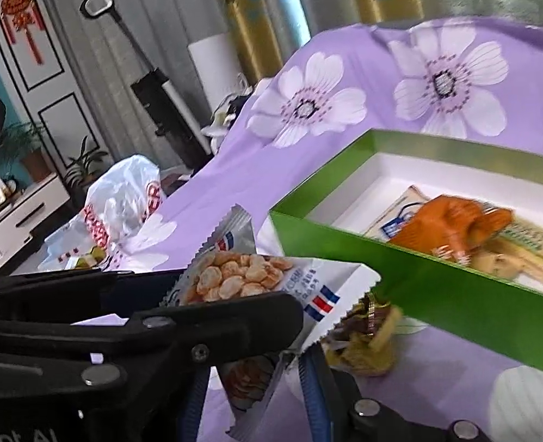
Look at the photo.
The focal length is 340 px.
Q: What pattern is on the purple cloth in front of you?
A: Large white flowers
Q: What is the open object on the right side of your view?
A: A green box
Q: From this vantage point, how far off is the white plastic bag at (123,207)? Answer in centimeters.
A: Approx. 81.2 cm.
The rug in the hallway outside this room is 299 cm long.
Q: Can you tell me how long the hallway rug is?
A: The hallway rug is 299 cm long.
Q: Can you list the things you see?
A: I see my black gripper, a packet of nuts, an open green box with items inside, a shiny gold-brown wrapped item, a white plastic bag and a purple cloth.
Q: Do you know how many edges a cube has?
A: A cube has 12 edges.
